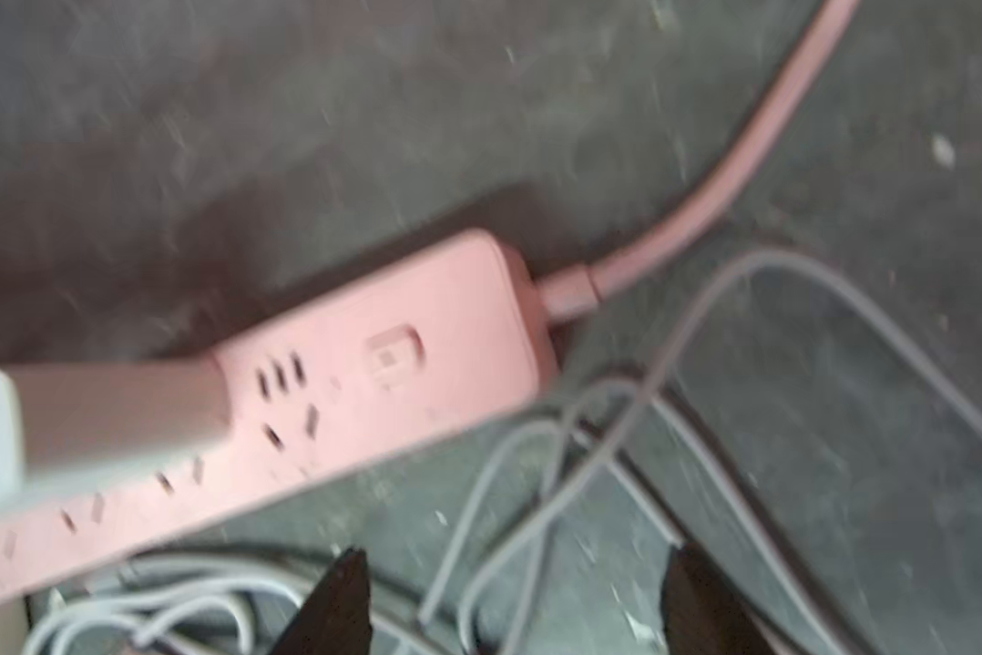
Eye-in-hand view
Tell me the along-axis distance from the gripper's tips to the white charger block at x=24, y=435.

Estimated 35 mm.

State the lateral offset of the white charger block at x=24, y=435 with respect to the gripper tips.

Maybe 102 mm left.

